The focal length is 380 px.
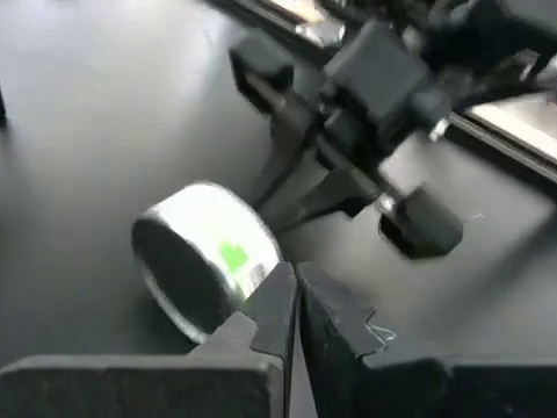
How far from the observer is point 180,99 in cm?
36.9

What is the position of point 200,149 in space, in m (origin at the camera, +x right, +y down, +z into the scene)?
(-0.069, -0.052, 0.328)

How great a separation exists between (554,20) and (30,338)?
0.975 ft

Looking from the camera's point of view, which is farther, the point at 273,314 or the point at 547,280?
the point at 547,280

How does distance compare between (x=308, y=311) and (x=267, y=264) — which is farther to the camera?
(x=267, y=264)

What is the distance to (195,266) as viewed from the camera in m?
0.170

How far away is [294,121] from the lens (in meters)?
0.233

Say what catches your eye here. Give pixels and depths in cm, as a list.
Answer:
- can (203,258): 16.2 cm

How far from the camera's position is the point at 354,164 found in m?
0.245

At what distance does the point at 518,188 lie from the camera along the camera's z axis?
46.2 centimetres

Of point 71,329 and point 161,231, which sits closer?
point 161,231

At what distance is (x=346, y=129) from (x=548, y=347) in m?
0.243

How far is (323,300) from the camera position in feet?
0.263

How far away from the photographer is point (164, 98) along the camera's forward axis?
36.1 cm

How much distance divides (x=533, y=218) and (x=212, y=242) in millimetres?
409

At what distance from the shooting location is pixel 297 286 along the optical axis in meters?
0.090

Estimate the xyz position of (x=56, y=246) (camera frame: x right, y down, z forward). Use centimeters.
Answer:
(-13.7, 2.3, 22.5)

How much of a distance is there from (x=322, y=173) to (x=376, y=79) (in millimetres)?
172
